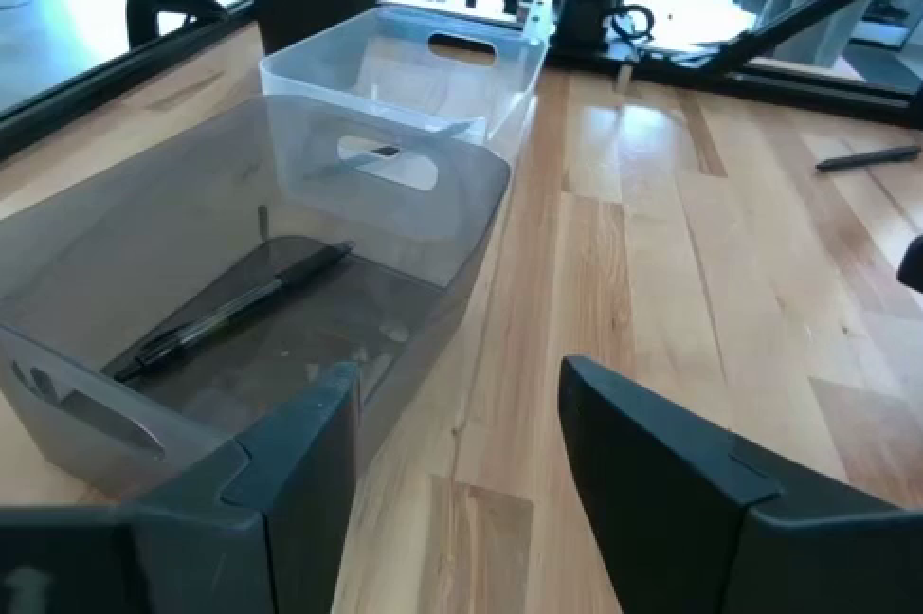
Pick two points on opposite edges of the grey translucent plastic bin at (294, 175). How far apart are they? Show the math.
Actual size: about 21.8 cm
Opposite edges: (22, 419), (507, 182)
Apparent size = sqrt((507 - 22)^2 + (419 - 182)^2) = 540 px
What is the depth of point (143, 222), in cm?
26.8
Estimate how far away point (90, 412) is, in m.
0.19
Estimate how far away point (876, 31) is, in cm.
374.1
